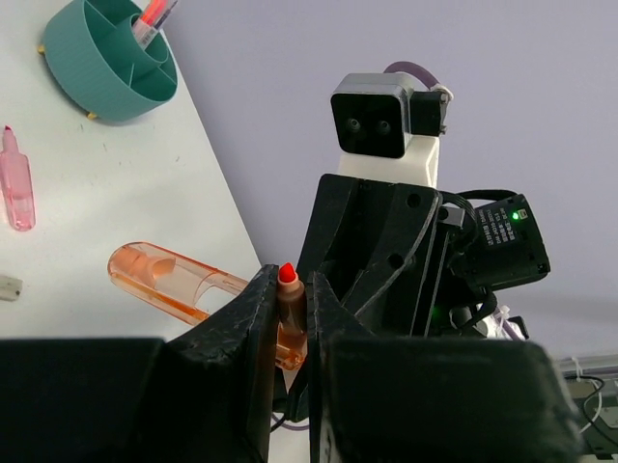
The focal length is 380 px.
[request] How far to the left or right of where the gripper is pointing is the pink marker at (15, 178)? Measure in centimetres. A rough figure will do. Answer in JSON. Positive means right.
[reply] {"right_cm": -30}
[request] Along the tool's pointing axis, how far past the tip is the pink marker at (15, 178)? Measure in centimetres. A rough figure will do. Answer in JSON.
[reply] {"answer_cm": 21}
